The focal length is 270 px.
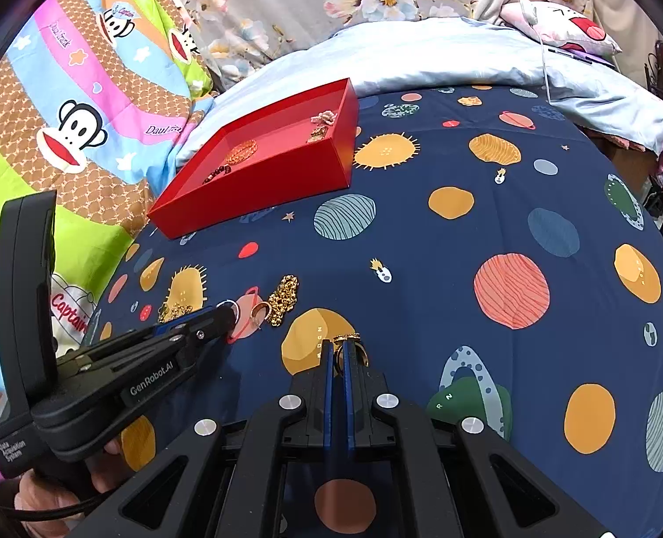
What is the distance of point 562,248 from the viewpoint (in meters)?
0.126

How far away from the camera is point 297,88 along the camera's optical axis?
1.486 feet

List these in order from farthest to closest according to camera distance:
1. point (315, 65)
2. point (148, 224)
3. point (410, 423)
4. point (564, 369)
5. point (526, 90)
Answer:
point (315, 65) > point (148, 224) > point (526, 90) > point (564, 369) > point (410, 423)

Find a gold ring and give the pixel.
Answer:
(347, 337)

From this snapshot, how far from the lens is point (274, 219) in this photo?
237mm

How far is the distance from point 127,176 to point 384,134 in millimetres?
550

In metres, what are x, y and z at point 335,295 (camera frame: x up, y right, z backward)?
(-0.016, 0.002, -0.167)

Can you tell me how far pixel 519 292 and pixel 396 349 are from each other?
7.6 cm

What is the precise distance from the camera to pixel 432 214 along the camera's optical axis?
0.587 feet

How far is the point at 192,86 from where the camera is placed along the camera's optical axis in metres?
0.762

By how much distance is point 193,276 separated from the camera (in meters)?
0.231

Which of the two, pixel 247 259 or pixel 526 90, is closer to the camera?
pixel 247 259

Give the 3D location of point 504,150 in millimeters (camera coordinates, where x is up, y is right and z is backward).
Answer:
(113, 159, -198)

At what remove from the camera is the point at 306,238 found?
0.209 metres

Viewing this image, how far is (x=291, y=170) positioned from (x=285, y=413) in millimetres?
194

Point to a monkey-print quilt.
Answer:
(74, 131)

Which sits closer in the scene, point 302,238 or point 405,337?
point 405,337

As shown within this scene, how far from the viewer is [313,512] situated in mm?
92

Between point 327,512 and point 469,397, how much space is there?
8.7 cm
